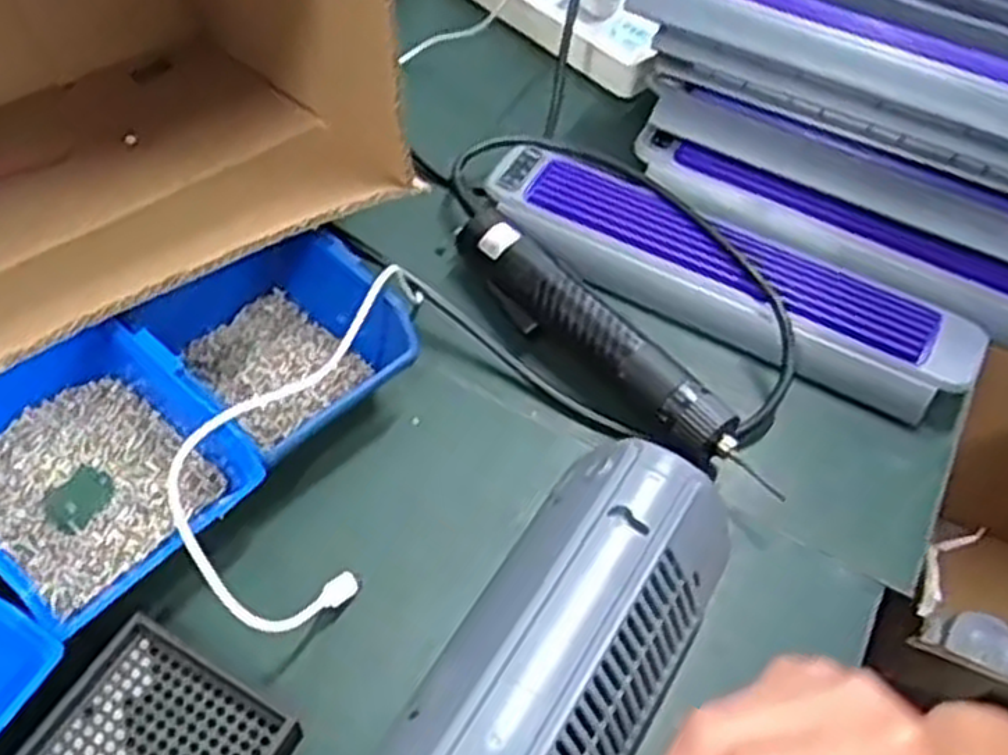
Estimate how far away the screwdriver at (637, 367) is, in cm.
54.9
